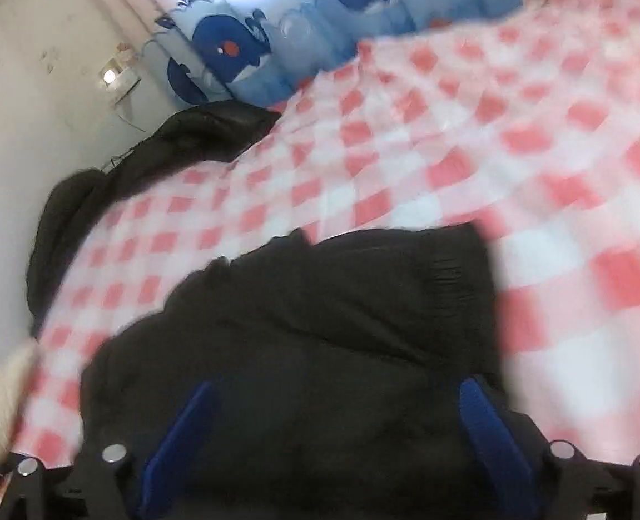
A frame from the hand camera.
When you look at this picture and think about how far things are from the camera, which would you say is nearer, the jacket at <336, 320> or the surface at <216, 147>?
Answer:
the jacket at <336, 320>
